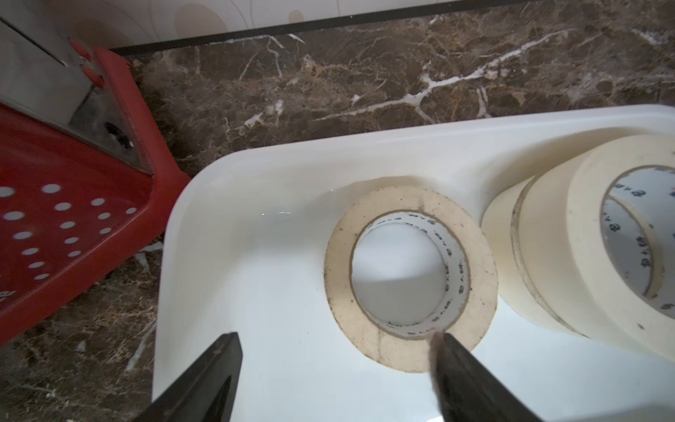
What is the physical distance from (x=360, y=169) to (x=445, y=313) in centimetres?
11.3

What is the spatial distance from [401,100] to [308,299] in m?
0.197

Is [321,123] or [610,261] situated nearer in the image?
[610,261]

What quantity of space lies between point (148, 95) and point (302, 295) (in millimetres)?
247

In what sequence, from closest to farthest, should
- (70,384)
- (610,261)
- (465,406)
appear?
(465,406)
(610,261)
(70,384)

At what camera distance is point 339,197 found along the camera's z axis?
0.653 feet

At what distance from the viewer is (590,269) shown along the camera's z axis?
0.122 metres

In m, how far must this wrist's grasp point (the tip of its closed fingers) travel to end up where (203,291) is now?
0.101

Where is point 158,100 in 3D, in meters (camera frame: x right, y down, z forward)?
(-0.181, -0.106, 0.242)

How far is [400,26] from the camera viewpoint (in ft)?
0.839

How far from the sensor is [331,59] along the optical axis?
248 millimetres

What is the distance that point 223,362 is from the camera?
8.1 centimetres

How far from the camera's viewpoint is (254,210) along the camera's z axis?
0.627 feet

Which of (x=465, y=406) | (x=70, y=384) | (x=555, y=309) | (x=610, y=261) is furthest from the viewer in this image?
(x=70, y=384)

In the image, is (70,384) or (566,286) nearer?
(566,286)

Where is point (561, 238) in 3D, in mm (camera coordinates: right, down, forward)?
(125, 14, 130)

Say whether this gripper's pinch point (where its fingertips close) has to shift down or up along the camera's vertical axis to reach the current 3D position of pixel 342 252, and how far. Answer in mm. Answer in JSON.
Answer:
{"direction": "up", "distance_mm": 23}

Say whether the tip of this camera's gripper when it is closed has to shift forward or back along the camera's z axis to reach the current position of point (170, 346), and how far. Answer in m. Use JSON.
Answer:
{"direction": "forward", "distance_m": 0.031}

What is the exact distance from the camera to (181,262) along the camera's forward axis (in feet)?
0.450

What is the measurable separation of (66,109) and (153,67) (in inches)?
5.98

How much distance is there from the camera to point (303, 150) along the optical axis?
0.486ft

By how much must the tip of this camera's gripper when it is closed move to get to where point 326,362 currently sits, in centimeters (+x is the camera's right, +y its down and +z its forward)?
(-0.7, 6.0, 8.9)

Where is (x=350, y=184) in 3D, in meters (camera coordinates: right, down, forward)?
(0.012, -0.019, 0.185)

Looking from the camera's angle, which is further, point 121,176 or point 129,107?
point 129,107

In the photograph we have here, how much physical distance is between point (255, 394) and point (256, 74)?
0.274 meters

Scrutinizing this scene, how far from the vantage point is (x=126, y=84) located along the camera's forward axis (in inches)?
8.18

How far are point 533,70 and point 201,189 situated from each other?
0.322 m
